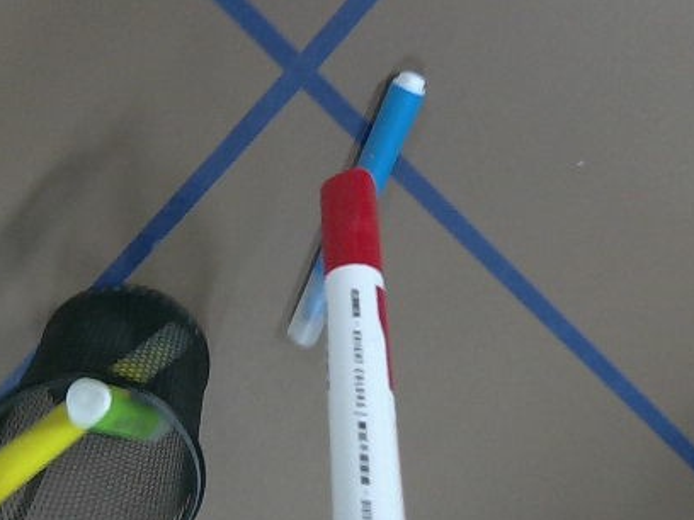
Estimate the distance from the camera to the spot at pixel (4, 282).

14.5 inches

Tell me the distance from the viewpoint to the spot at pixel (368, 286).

6.7 inches

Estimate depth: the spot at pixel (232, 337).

15.3 inches

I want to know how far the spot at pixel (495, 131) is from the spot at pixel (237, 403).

7.3 inches

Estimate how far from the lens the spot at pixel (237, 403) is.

15.8 inches

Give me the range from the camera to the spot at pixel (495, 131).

14.5 inches

